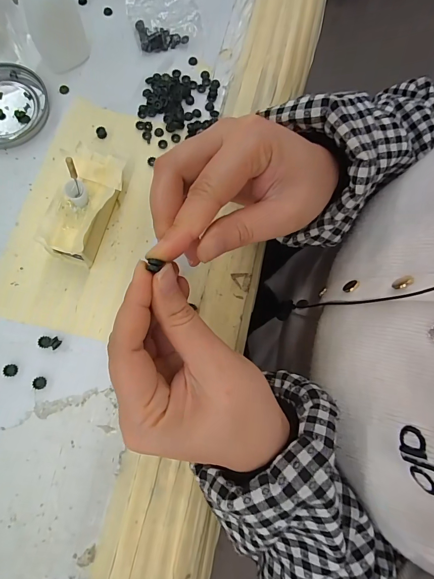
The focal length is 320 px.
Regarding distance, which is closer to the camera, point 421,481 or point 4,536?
point 421,481

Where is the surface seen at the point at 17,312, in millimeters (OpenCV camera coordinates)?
(-153, 17, 229)

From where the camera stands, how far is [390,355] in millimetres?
200

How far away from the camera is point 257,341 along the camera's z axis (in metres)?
0.381

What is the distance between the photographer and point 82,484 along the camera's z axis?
0.220 metres

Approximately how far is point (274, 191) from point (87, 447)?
0.210m

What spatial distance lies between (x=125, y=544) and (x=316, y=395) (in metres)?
0.157

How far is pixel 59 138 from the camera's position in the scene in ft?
0.841

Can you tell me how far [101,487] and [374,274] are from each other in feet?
0.764

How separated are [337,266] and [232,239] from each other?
0.127 meters

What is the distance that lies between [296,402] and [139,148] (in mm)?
227

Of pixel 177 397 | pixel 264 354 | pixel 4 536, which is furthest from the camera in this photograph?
pixel 264 354

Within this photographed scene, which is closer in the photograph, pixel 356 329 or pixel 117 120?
pixel 356 329

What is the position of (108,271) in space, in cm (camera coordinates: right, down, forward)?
(-8.8, -1.5, 24.6)

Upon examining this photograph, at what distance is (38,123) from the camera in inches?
10.07

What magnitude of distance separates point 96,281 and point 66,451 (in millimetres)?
122

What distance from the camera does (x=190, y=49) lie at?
0.950 ft

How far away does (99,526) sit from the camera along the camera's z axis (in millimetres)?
219

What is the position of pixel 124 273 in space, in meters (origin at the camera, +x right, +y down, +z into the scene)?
(-0.075, -0.013, 0.248)

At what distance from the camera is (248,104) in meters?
0.289

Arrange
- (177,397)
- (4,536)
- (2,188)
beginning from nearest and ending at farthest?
(177,397)
(4,536)
(2,188)

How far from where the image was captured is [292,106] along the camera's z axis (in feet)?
0.692

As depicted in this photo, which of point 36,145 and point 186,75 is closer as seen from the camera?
point 36,145
